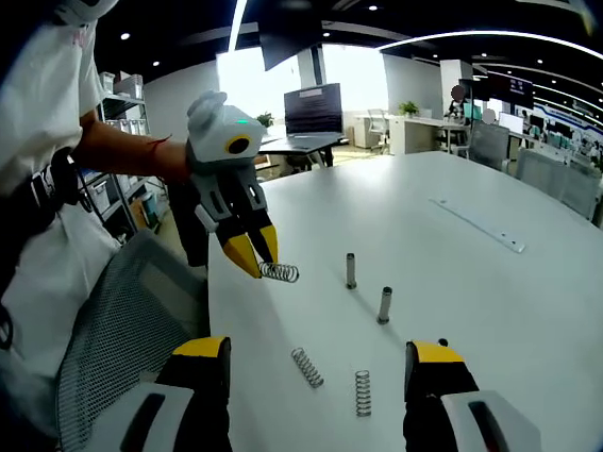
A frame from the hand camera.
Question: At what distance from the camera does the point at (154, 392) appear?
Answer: roughly 0.05 metres

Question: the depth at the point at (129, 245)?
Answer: roughly 0.27 metres

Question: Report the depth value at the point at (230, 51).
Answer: roughly 3.05 metres

